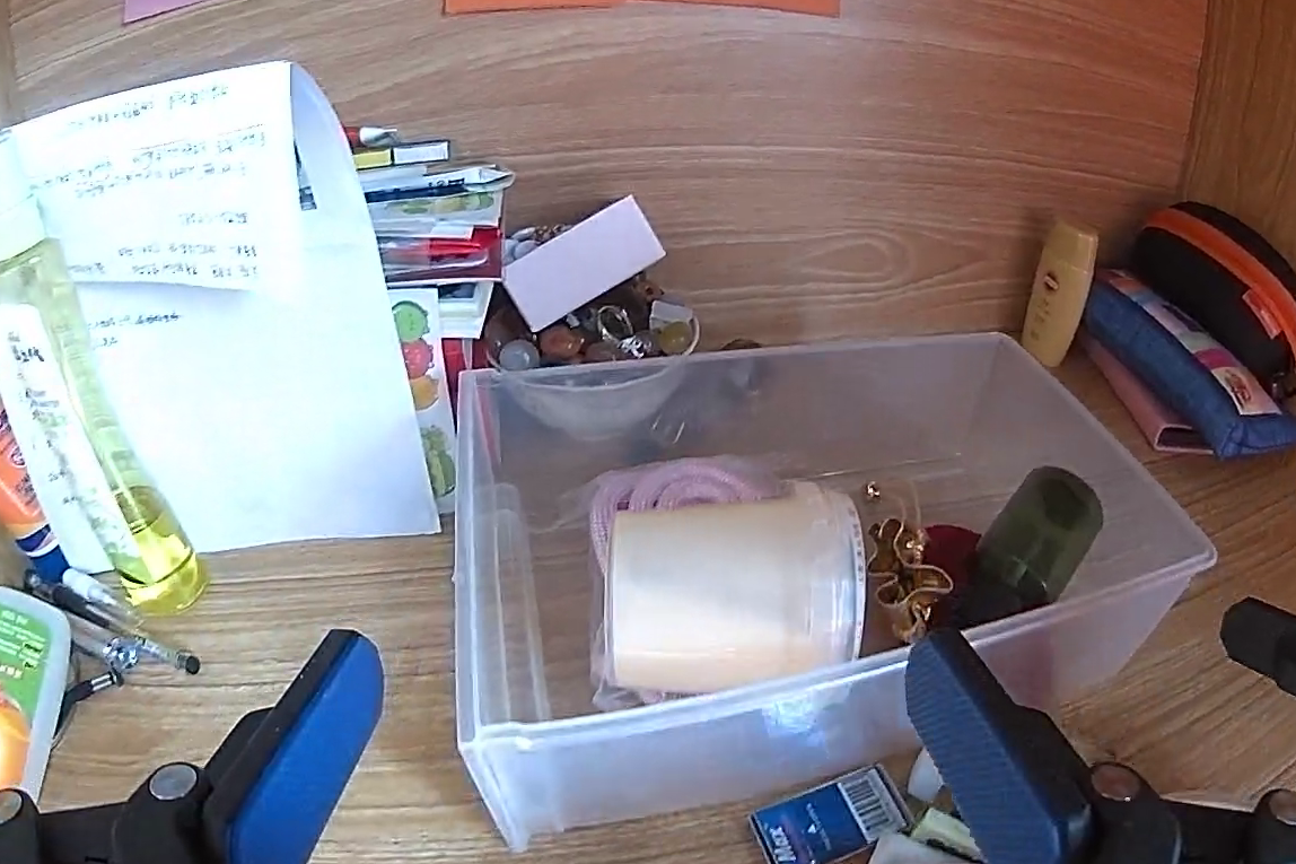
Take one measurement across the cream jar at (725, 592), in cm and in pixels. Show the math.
Real size ≈ 6.8 cm
Edge pixels: (604, 611), (863, 572)
Size in pixels = √((863 - 604)² + (611 - 572)²) = 262 px
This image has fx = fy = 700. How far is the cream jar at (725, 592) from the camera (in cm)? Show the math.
Distance = focal length × real size / size in pixels = 700 × 6.8 / 262 = 18.2 cm
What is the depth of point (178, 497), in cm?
26.9
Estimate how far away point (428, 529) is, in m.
0.304
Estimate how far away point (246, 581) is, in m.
0.278
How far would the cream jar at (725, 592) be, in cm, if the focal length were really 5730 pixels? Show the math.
Distance = focal length × real size / size in pixels = 5730 × 6.8 / 262 = 148.7 cm
